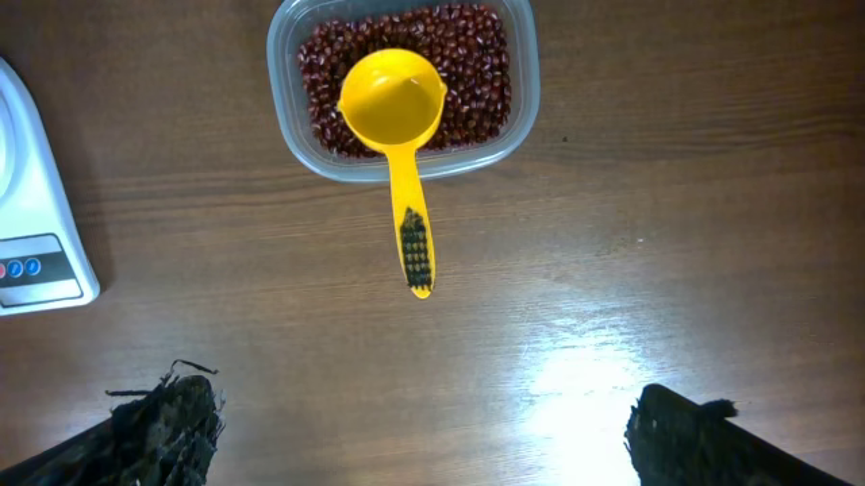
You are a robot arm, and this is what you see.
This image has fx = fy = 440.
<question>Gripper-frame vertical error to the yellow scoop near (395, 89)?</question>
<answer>up: 4.4 centimetres</answer>
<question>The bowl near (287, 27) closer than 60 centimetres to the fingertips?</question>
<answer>yes</answer>
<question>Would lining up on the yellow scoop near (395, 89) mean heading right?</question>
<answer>no</answer>
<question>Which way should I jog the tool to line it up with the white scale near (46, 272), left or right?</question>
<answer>left</answer>
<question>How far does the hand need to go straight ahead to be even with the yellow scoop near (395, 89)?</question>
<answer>approximately 22.4 centimetres</answer>
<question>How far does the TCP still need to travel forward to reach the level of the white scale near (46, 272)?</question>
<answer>approximately 22.7 centimetres</answer>
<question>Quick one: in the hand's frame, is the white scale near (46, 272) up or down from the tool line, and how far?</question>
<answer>down: 9.2 centimetres</answer>
